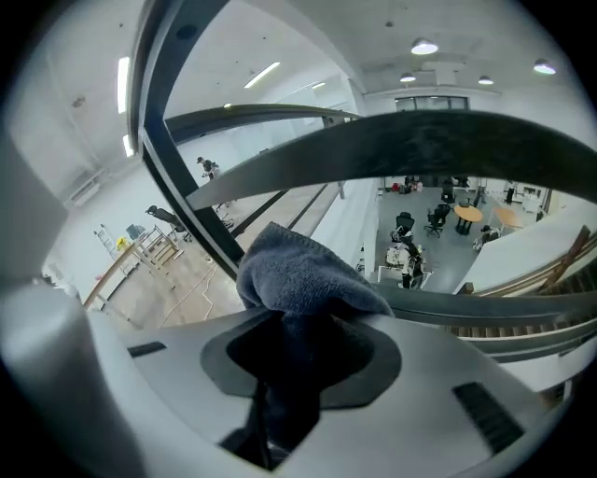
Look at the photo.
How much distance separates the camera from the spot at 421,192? Depth: 599.8 centimetres.
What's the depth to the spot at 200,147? 501.2 centimetres.
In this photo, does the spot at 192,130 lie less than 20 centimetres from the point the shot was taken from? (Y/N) N.
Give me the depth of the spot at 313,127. Estimated at 410.2 centimetres.
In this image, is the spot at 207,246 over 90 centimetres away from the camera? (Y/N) N.
